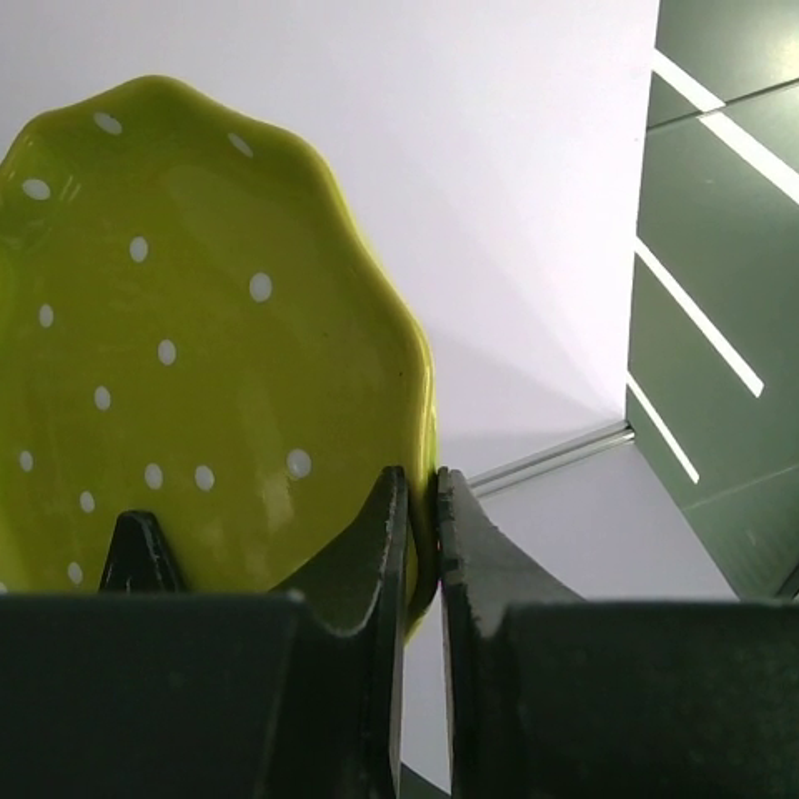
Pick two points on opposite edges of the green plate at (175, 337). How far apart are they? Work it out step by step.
True size ≈ 13.0 cm
Edge pixels: (180, 84), (180, 563)
Size in the image = 563 - 84 = 479 px
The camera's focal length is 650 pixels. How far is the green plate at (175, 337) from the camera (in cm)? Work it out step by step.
Distance from the camera = focal length × true size / size in the image = 650 × 13.0 / 479 = 17.6 cm
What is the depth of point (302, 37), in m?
0.491
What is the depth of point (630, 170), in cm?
68.8
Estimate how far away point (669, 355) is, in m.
1.164
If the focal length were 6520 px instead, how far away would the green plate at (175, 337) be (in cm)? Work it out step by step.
Distance from the camera = focal length × true size / size in the image = 6520 × 13.0 / 479 = 177.0 cm
